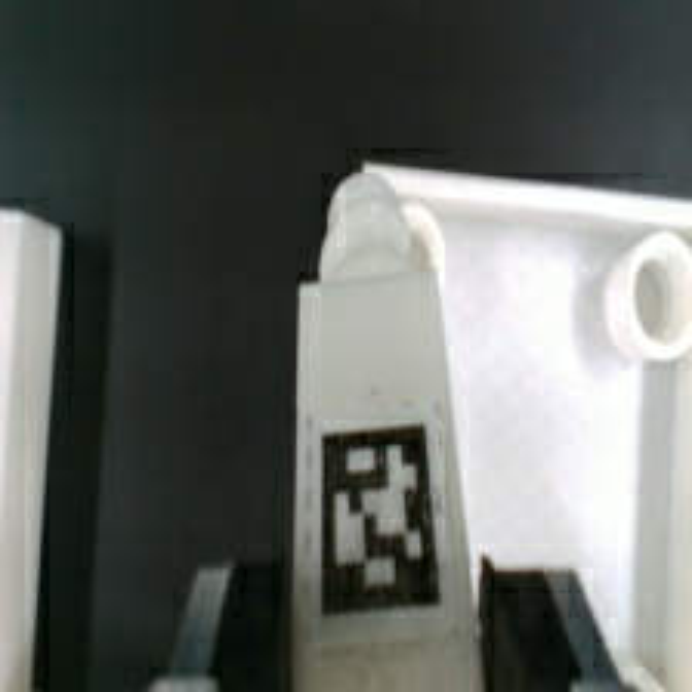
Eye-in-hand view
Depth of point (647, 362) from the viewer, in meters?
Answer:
0.247 m
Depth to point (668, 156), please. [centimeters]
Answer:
25.1 cm
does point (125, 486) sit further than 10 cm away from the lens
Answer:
yes
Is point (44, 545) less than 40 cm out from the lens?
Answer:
yes
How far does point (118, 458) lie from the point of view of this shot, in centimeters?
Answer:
27.6 cm
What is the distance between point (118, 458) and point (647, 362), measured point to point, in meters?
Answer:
0.283 m
